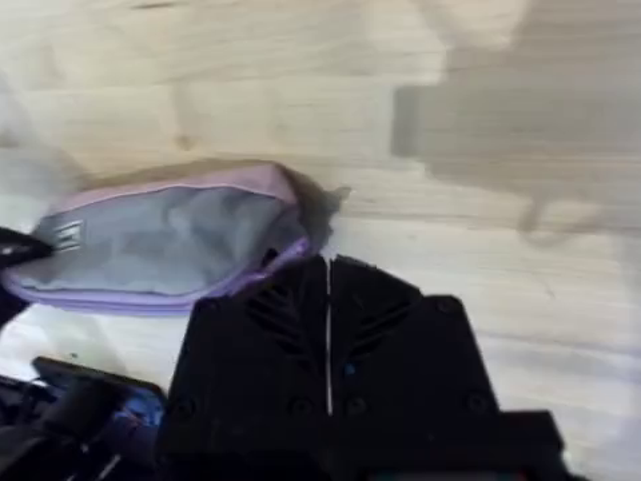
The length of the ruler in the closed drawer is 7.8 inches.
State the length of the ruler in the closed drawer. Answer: 7.8 inches
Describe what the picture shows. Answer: A black robot gripper is over a light wooden surface beside a grey, pink and purple zippered pouch, with another dark mechanical device at the left edge.
Actual length of the bag @ (x=158, y=249), please. Give it in meters. Answer: approximately 0.223m
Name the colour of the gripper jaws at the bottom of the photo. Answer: The gripper jaws are black.
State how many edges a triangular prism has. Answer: Nine edges
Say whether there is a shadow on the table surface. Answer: Yes, there are shadows on the table surface.
distance camera the bag @ (x=158, y=249)
Give it in meters. Answer: approximately 0.275m
